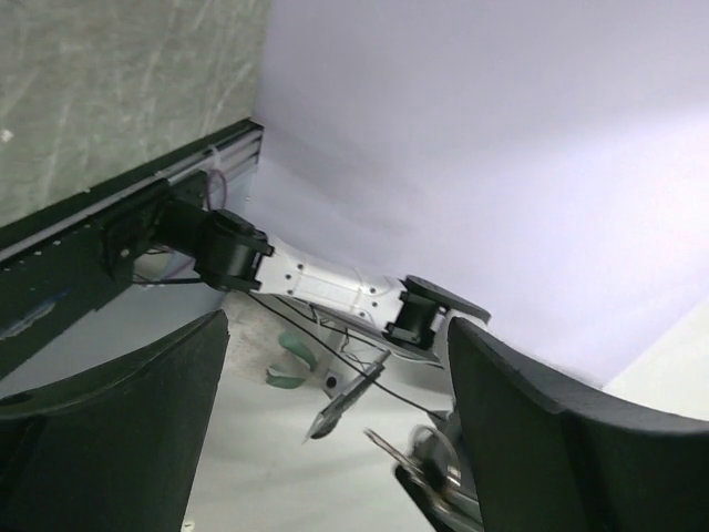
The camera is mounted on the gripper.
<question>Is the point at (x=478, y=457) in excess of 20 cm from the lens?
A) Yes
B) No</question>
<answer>B</answer>
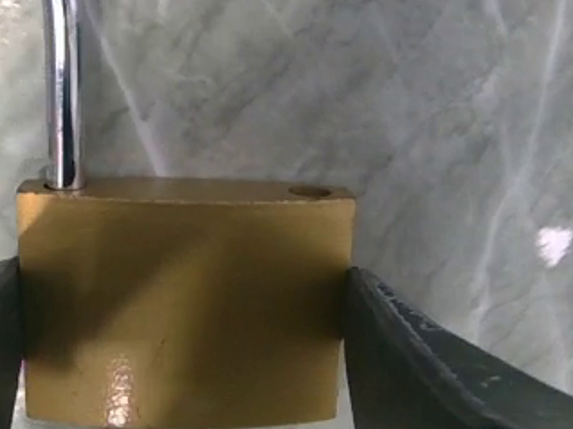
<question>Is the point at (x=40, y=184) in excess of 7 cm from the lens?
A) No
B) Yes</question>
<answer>B</answer>
